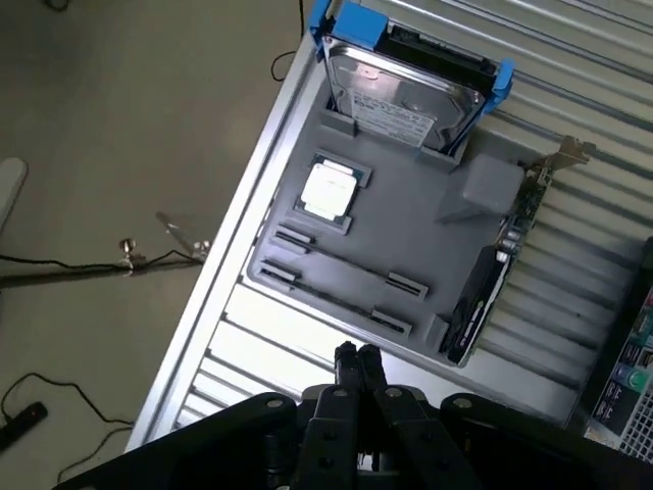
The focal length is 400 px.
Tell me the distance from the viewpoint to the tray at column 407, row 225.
About 36.3 centimeters.
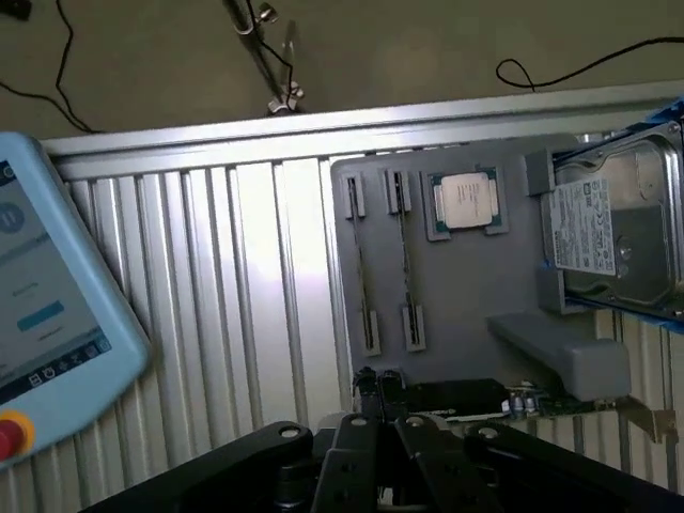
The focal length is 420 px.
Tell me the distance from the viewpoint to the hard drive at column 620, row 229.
About 24.2 centimeters.
